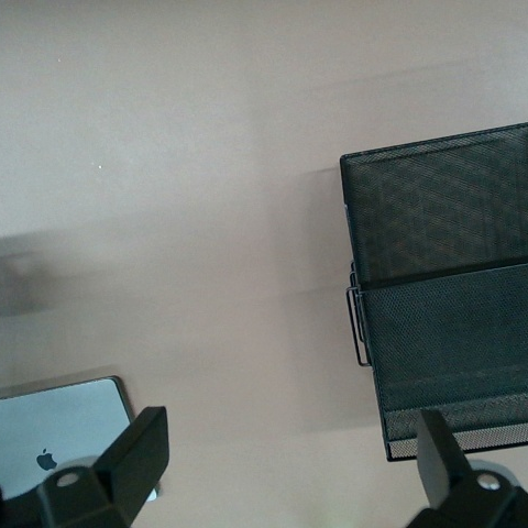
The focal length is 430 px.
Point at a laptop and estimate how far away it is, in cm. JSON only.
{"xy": [48, 435], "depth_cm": 63.8}
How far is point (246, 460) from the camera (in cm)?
64.6
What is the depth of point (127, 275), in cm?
59.0
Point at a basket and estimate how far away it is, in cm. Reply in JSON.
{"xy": [476, 298], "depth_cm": 57.5}
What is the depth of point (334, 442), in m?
0.633
